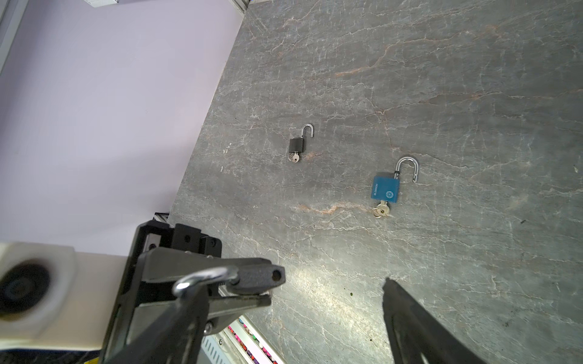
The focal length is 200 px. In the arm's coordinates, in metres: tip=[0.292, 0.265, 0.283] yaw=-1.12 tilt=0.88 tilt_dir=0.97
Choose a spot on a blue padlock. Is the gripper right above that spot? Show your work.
Blue padlock: at (385, 187)
Where the gripper would land: (383, 250)
Offset right in the picture ≈ 0.015 m
Offset up in the picture ≈ 0.090 m
Picture right, in the arm's axes = (cos(yaw), sin(yaw)) = (cos(-1.12), sin(-1.12)) = (0.436, -0.900)
Picture up, in the arm's axes = (-sin(yaw), cos(yaw)) = (0.900, 0.436)
Move = offset right × picture right + offset up × picture up = 0.015 × (0.436, -0.900) + 0.090 × (0.900, 0.436) = (0.088, 0.026) m
Target = tip + move = (0.292, 0.265) + (0.088, 0.026) = (0.380, 0.291) m
Length of the move = √(0.088² + 0.026²) = 0.092 m
Lined up (within 0.02 m)? 0.092 ≥ 0.02, so no
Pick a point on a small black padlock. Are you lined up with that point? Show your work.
Small black padlock: at (296, 144)
Where the gripper would land: (383, 250)
Offset right in the picture ≈ -0.148 m
Offset up in the picture ≈ 0.196 m
Picture right, in the arm's axes = (cos(yaw), sin(yaw)) = (cos(-1.12), sin(-1.12)) = (0.436, -0.900)
Picture up, in the arm's axes = (-sin(yaw), cos(yaw)) = (0.900, 0.436)
Move = offset right × picture right + offset up × picture up = -0.148 × (0.436, -0.900) + 0.196 × (0.900, 0.436) = (0.112, 0.219) m
Target = tip + move = (0.292, 0.265) + (0.112, 0.219) = (0.404, 0.484) m
Length of the move = √(0.112² + 0.219²) = 0.246 m
Lined up (within 0.02 m)? 0.246 ≥ 0.02, so no
